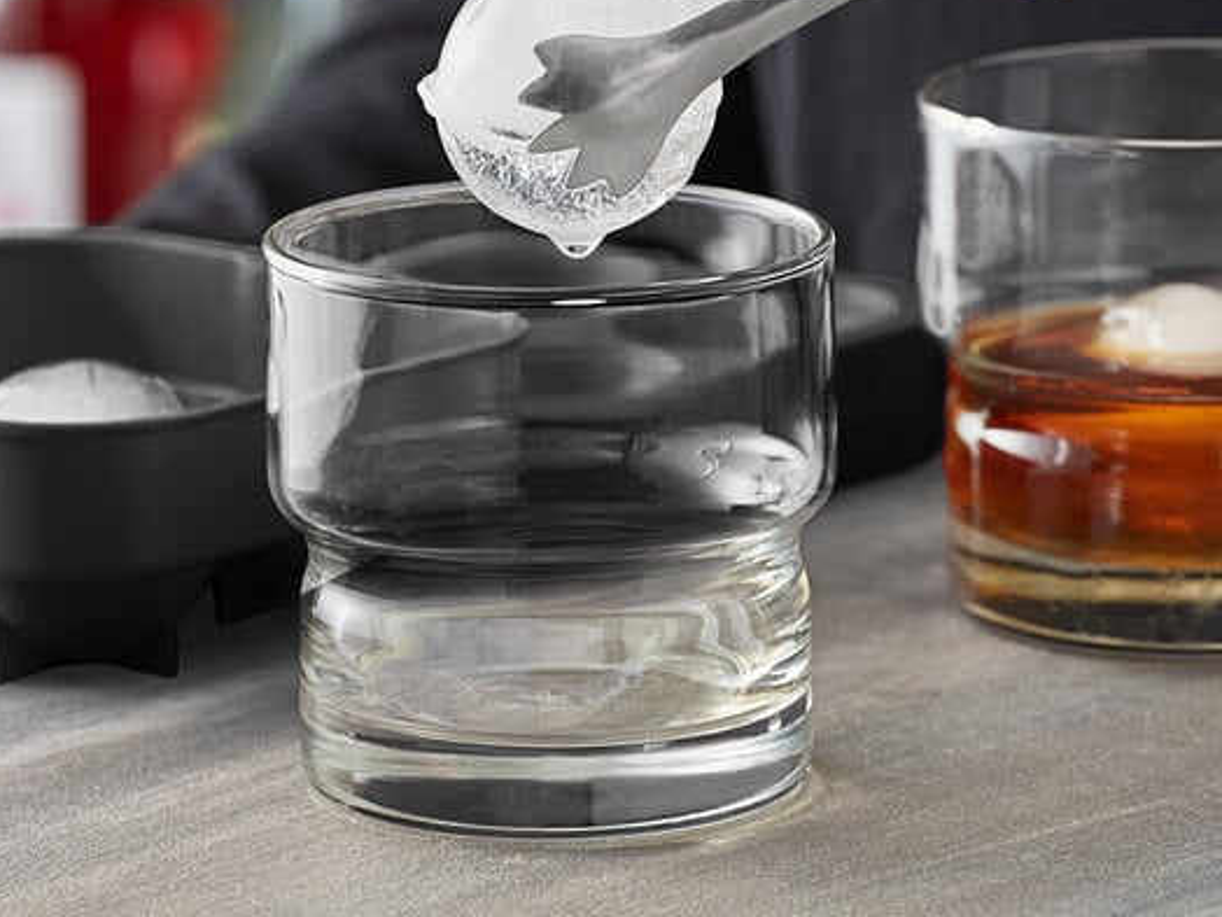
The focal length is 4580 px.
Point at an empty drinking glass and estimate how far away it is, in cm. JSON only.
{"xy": [551, 507], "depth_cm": 66.2}
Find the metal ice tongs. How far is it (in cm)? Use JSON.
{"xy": [756, 3], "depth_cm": 67.6}
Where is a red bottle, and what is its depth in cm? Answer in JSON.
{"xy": [26, 43], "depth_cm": 132.3}
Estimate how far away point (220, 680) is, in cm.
72.0
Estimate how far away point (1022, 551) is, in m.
0.73
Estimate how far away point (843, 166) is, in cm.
93.7
